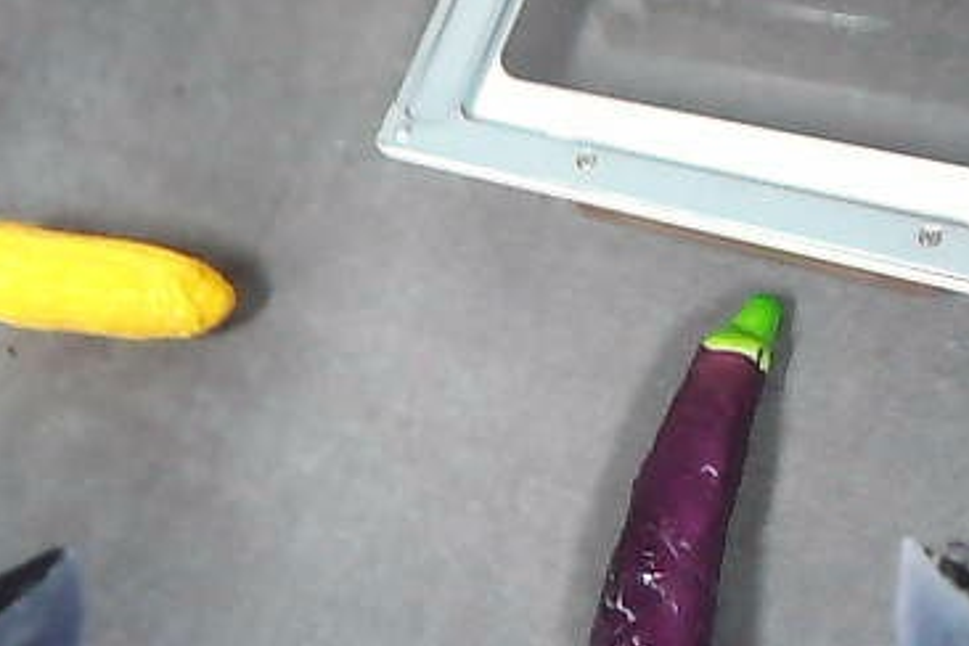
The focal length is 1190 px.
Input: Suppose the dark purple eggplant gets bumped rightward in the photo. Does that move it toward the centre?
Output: no
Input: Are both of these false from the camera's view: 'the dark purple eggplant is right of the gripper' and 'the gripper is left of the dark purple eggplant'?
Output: no
